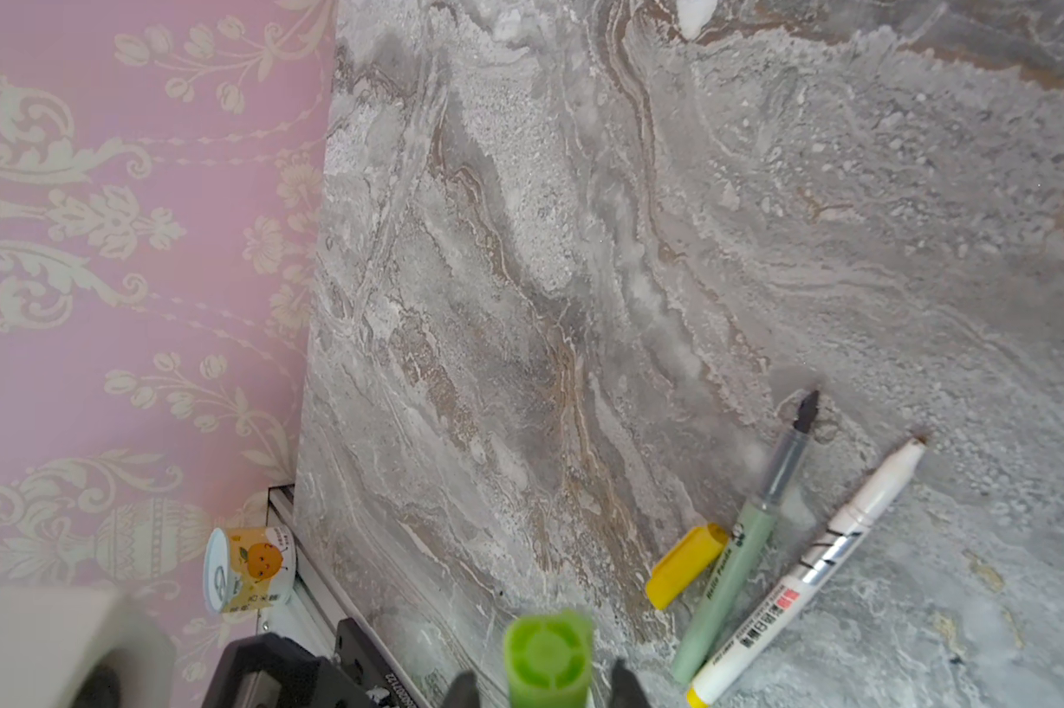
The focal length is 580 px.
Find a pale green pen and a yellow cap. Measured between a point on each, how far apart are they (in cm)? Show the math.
Pale green pen: pixel (756, 520), depth ≈ 20.6 cm
Yellow cap: pixel (699, 549), depth ≈ 22.4 cm
Offset in the image plane ≈ 2.1 cm
Depth offset = 22.4 - 20.6 = 1.8 cm
Straight-line distance = sqrt(offset in the image plane^2 + depth offset^2) = sqrt(2.1^2 + 1.8^2) = 2.8 cm
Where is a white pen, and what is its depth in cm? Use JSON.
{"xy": [855, 517], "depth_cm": 18.4}
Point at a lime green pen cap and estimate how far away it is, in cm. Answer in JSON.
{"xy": [548, 642], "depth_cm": 7.2}
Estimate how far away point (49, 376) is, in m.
0.491
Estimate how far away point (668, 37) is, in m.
0.248
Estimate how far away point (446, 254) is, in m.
0.374
